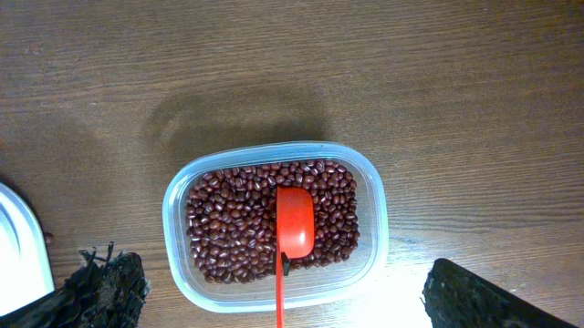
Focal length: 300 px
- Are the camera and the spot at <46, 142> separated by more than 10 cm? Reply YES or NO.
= YES.
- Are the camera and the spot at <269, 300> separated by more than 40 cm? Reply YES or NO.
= NO.
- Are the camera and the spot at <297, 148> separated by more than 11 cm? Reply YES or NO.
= YES.
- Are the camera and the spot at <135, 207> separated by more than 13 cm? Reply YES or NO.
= YES.
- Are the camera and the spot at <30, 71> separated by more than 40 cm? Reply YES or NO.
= NO.
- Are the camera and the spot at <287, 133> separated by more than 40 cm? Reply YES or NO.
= NO.
